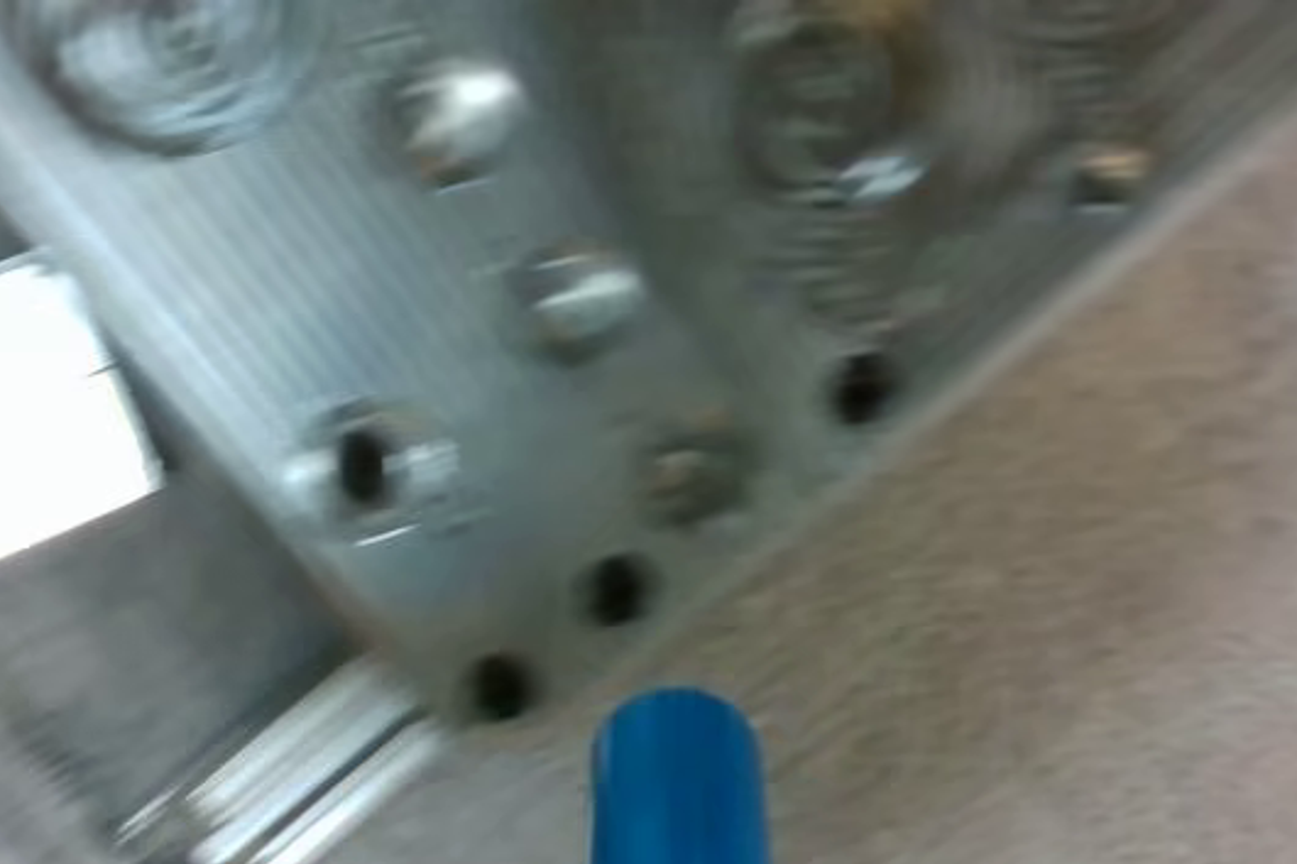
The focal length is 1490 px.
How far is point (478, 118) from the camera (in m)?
0.204
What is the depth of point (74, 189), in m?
0.196
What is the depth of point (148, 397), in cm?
23.7
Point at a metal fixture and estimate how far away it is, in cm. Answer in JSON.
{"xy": [461, 108], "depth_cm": 20.3}
